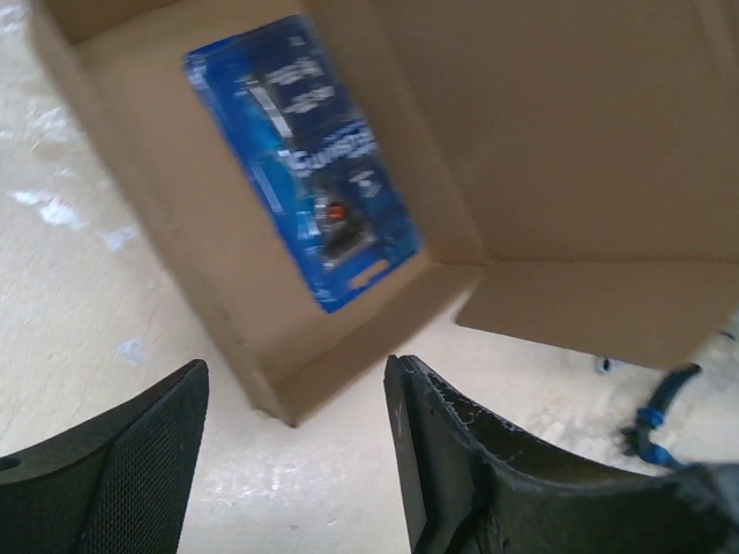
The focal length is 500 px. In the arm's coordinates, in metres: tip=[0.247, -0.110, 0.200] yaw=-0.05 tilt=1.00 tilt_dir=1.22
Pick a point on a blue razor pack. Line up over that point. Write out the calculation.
Blue razor pack: pixel (271, 91)
Spot straight below the gripper: (193, 343)
Gap right in the image ≈ 0.045 m
Gap up in the image ≈ 0.170 m
Image right, in the arm's axes = (cos(yaw), sin(yaw)) = (cos(-0.05), sin(-0.05)) = (0.999, -0.050)
Image up, in the arm's axes = (-sin(yaw), cos(yaw)) = (0.050, 0.999)
Move = gap right * image right + gap up * image up = 0.045 * (0.999, -0.050) + 0.170 * (0.050, 0.999) = (0.053, 0.168) m
New position = tip + move = (0.247, -0.110) + (0.053, 0.168) = (0.300, 0.058) m
Length of the move = sqrt(0.053^2 + 0.168^2) = 0.176 m
Already lined up (within 0.02 m)? 0.176 >= 0.02, so no
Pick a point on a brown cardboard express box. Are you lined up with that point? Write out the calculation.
Brown cardboard express box: pixel (595, 126)
Spot straight below the gripper: (193, 343)
Gap right in the image ≈ 0.155 m
Gap up in the image ≈ 0.108 m
Image right, in the arm's axes = (cos(yaw), sin(yaw)) = (cos(-0.05), sin(-0.05)) = (0.999, -0.050)
Image up, in the arm's axes = (-sin(yaw), cos(yaw)) = (0.050, 0.999)
Move = gap right * image right + gap up * image up = 0.155 * (0.999, -0.050) + 0.108 * (0.050, 0.999) = (0.160, 0.100) m
New position = tip + move = (0.247, -0.110) + (0.160, 0.100) = (0.407, -0.010) m
Length of the move = sqrt(0.160^2 + 0.100^2) = 0.189 m
Lined up (within 0.02 m)? 0.189 >= 0.02, so no
